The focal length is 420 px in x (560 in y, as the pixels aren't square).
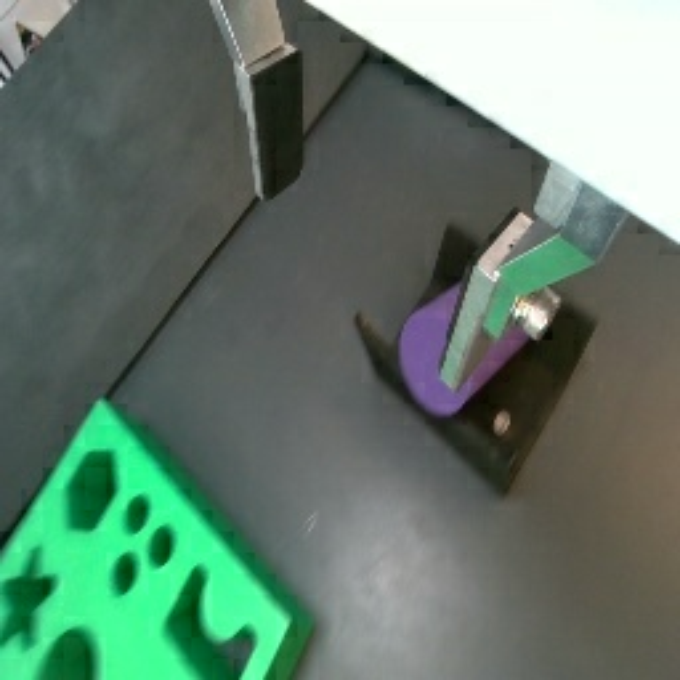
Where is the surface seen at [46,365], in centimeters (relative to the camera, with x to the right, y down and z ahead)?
(-27.8, 1.6, 40.1)

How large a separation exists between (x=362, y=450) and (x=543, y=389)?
137 millimetres

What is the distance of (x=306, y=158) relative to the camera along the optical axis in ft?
1.499

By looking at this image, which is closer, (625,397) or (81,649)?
(625,397)

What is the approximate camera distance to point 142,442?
34.9cm

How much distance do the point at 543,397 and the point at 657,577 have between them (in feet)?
0.332

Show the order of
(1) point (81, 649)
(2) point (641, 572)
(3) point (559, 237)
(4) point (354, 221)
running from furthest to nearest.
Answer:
(4) point (354, 221)
(1) point (81, 649)
(2) point (641, 572)
(3) point (559, 237)

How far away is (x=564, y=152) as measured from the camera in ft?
0.222

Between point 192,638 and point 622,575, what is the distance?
0.286 m

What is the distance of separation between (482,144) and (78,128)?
15.08 inches

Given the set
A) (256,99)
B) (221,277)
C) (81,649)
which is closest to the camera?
(256,99)

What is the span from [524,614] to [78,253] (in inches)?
17.30

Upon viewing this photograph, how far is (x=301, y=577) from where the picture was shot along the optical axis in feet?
1.021

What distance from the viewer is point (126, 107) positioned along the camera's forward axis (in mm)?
400

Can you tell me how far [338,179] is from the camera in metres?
0.433

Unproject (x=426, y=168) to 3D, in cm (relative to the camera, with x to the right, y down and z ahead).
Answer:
(9.2, -12.7, 40.4)

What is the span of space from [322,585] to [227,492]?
10.2 centimetres

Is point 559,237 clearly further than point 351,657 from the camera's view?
No

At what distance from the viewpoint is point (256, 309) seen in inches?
16.07

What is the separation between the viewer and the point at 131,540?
30.7 cm

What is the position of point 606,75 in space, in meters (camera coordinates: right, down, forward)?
(0.040, -0.029, 0.060)

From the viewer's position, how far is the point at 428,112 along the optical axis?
1.399 ft

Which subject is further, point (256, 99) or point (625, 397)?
point (625, 397)
